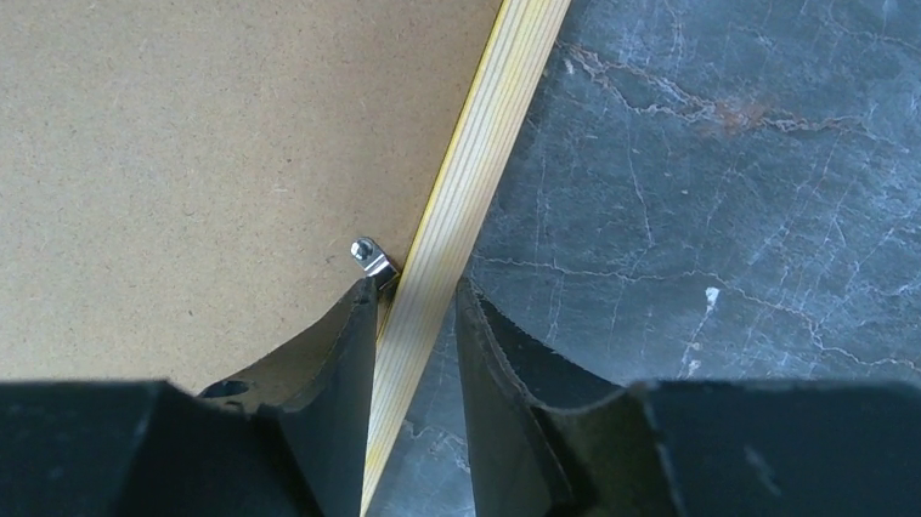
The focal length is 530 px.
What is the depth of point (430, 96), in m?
0.15
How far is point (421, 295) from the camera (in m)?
0.15
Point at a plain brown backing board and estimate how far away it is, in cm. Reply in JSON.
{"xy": [188, 92], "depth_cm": 15.1}
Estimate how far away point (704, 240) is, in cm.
16.1
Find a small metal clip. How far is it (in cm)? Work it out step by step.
Location: (367, 253)
Opposite edges: (356, 241), (391, 283)
Apparent span = √((391 - 356)² + (283 - 241)²) = 55 px
Physical span ≈ 1.7 cm
Distance from the camera = focal length × physical span / apparent span = 530 × 1.7 / 55 = 16.4 cm
